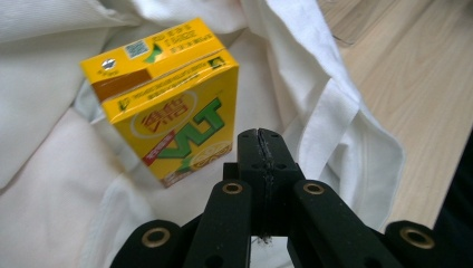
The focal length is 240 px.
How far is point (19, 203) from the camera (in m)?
0.15
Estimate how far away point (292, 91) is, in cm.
16.5
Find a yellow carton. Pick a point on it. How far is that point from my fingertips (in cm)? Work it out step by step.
Where the fingertips would meet: pixel (257, 150), depth ≈ 11.4 cm
Yellow carton: pixel (163, 79), depth ≈ 10.8 cm
Ahead = object depth - fingertip depth = 10.8 - 11.4 = -0.6 cm
Right of the fingertips ≈ -4.2 cm
Down from the fingertips ≈ -3.2 cm
Distance = √(ahead² + right² + down²) = √((-0.6)² + (-4.2)² + (-3.2)²) = 5.3 cm
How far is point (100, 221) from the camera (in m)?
0.14
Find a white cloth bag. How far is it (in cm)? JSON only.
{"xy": [77, 200], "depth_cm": 14.5}
